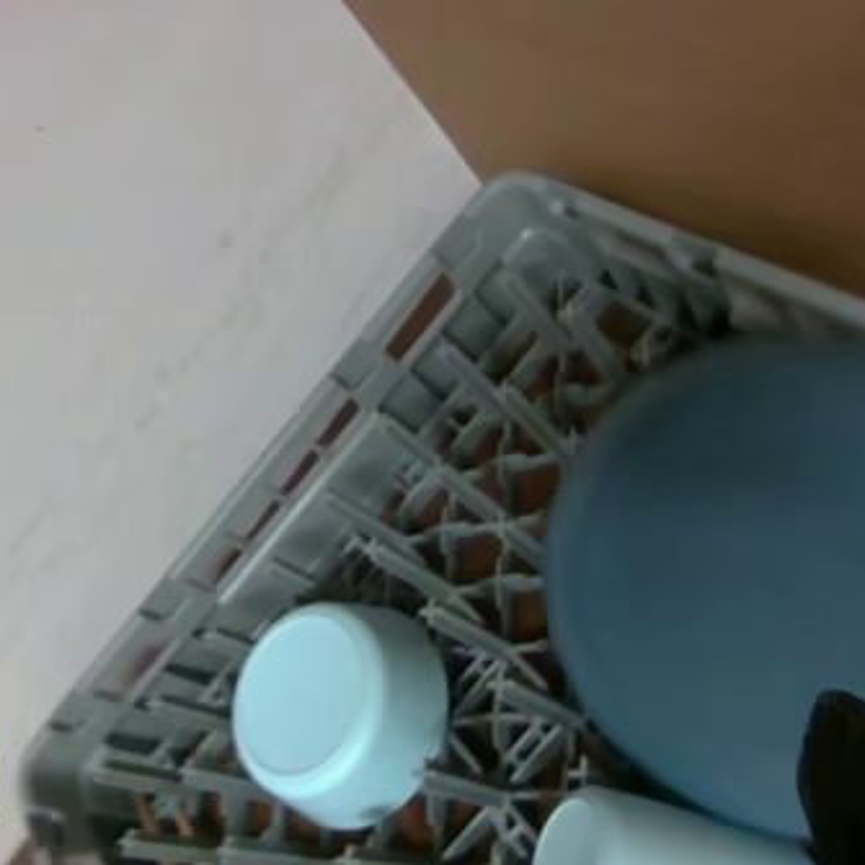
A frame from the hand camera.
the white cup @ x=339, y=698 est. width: 0.111 metres
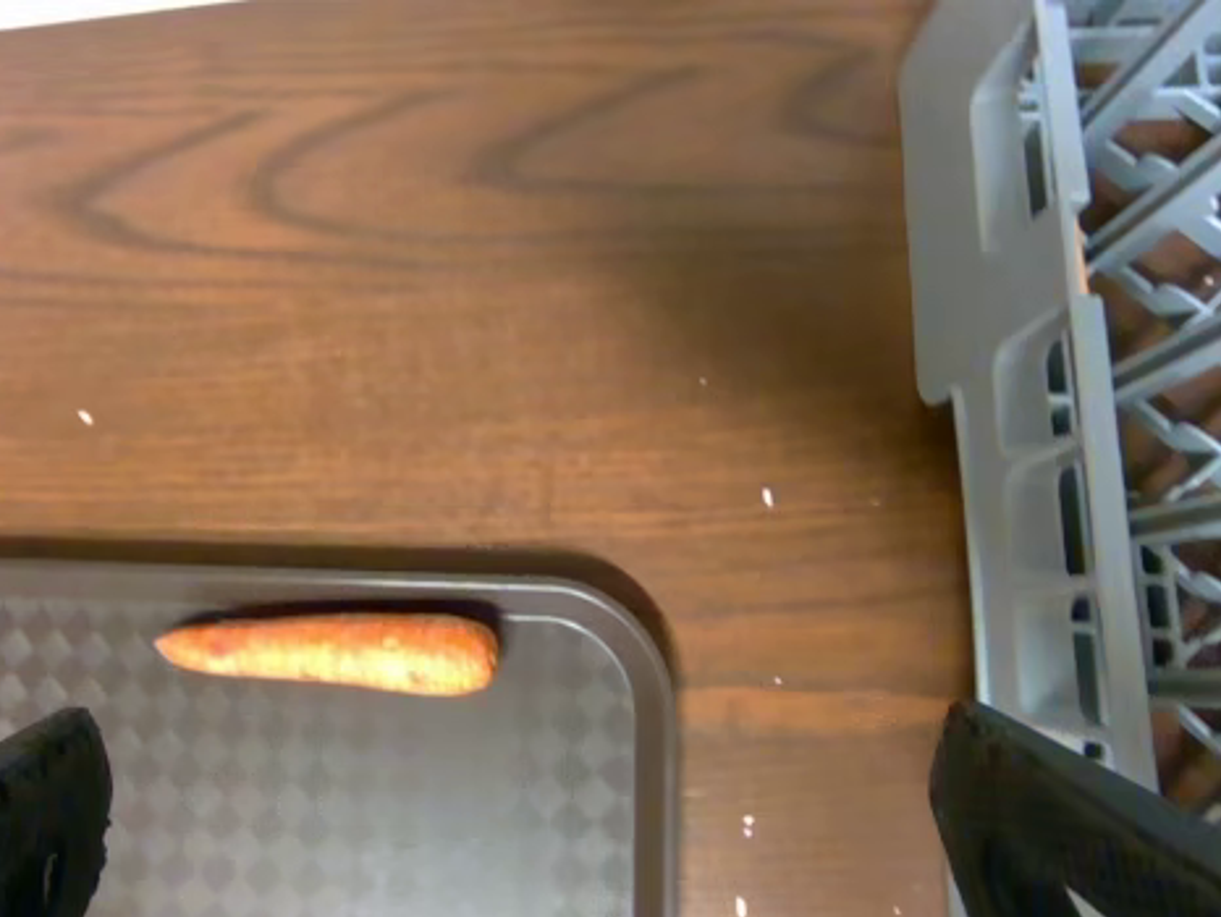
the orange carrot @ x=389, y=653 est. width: 0.024 metres
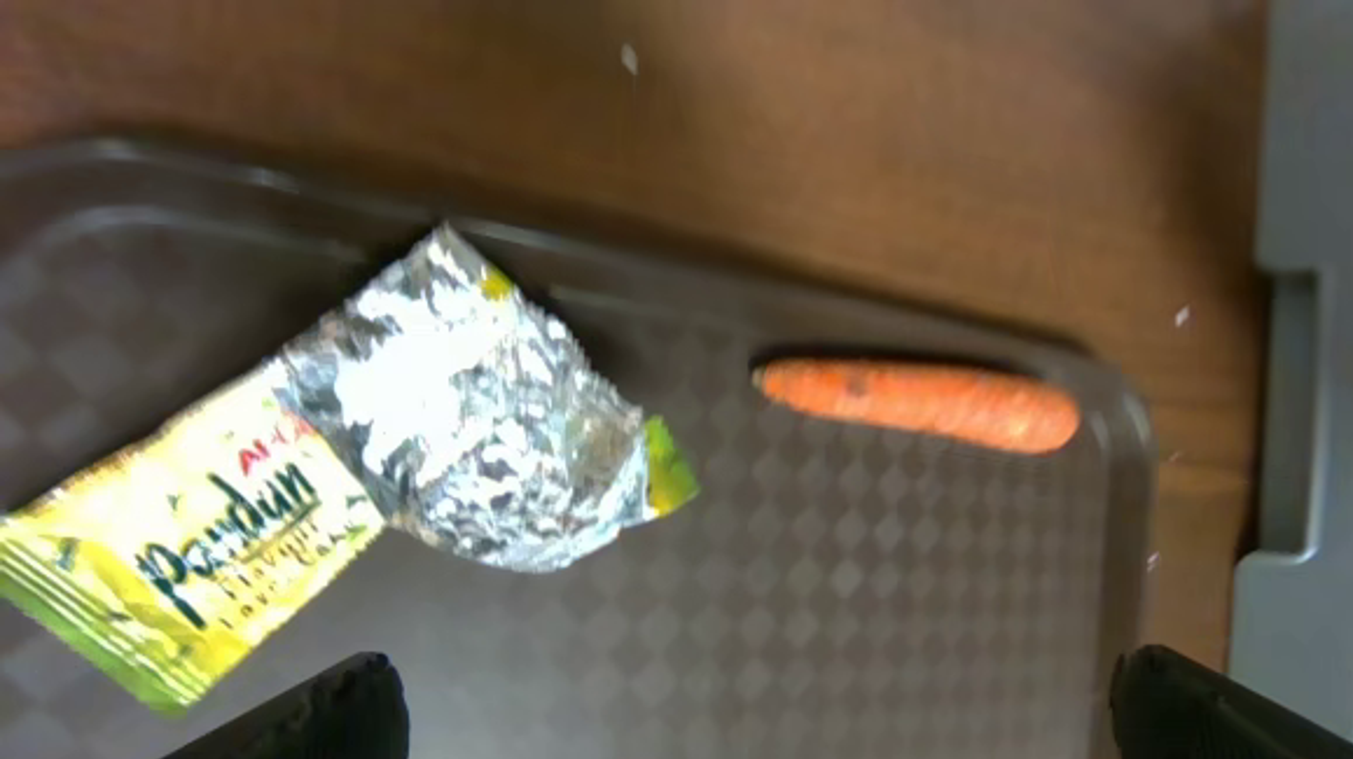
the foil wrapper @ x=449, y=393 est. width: 0.088 metres
